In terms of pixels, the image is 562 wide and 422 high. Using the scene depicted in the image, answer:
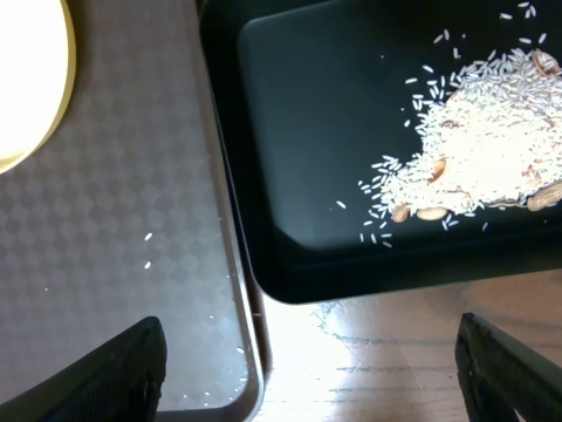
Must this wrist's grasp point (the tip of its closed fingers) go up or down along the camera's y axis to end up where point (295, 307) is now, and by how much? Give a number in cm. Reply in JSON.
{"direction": "down", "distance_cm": 3.5}

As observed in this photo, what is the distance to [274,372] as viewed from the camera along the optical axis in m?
0.29

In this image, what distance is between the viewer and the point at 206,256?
0.28 meters

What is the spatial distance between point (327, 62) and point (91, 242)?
0.695ft

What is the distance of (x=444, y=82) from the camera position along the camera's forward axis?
8.93 inches

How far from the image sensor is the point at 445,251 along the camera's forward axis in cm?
24.6

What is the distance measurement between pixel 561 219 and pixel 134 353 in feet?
0.85

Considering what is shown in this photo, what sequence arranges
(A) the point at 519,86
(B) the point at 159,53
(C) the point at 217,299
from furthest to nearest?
(C) the point at 217,299 → (B) the point at 159,53 → (A) the point at 519,86

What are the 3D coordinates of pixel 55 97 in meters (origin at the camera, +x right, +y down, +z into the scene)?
(-0.153, -0.077, 0.267)

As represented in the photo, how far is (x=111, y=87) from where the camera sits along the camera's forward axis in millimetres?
264

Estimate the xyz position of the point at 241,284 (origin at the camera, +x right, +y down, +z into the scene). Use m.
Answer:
(-0.028, 0.053, 0.276)

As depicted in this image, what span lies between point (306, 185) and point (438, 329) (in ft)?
0.45

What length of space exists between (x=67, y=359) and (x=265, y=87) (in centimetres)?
26.5

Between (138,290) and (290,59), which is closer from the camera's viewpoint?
(290,59)

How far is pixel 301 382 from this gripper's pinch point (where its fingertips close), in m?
0.21

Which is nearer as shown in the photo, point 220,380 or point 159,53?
point 159,53

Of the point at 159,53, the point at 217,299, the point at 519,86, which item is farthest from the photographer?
the point at 217,299

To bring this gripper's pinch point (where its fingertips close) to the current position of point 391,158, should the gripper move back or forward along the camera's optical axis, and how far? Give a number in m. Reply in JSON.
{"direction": "forward", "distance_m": 0.146}

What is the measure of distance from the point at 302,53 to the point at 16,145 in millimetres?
215

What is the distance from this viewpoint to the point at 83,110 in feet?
0.89

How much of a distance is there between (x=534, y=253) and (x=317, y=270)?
0.14 m

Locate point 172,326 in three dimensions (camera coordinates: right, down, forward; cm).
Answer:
(-8.1, 8.7, 29.2)

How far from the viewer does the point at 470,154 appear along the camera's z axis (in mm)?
232

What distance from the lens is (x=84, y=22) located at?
258 mm

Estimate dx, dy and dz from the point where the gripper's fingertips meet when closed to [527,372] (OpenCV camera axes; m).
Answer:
(0.038, -0.006, -0.031)

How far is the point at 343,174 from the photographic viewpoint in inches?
9.80

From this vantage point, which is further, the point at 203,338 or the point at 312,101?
the point at 203,338
